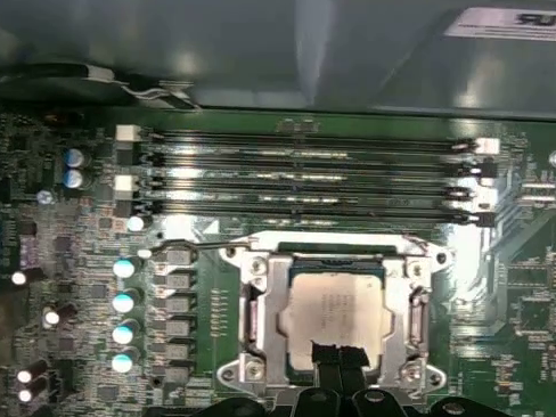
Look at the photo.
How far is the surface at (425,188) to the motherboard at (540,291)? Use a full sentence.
The motherboard at (540,291) lies at a distance from the surface at (425,188) of about 7.3 cm.
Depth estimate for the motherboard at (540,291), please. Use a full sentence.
The motherboard at (540,291) has a depth from the camera of 20.1 cm.
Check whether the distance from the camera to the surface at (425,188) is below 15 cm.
No.
